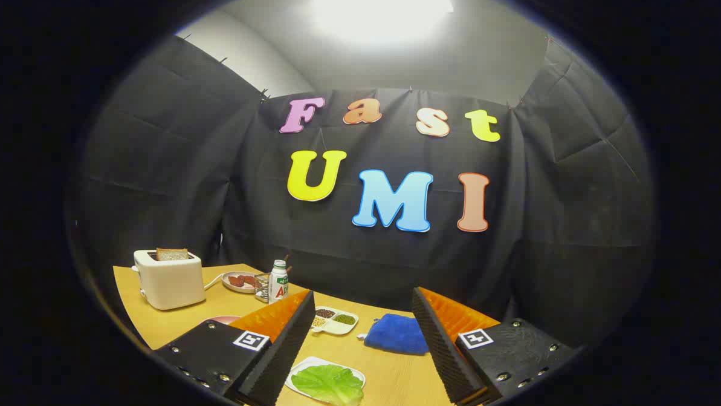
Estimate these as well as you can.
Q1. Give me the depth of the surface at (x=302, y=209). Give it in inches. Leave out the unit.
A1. 38.7

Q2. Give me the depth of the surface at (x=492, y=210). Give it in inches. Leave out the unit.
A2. 30.5

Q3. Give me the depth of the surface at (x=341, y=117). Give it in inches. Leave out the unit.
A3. 43.3

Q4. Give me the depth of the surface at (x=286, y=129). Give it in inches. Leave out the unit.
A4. 45.7

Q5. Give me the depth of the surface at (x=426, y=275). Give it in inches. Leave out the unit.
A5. 31.1

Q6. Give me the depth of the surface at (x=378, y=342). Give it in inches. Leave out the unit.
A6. 14.8

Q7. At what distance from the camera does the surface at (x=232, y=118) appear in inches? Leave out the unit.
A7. 41.4

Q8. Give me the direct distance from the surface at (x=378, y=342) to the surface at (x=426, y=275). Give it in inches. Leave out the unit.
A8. 19.2

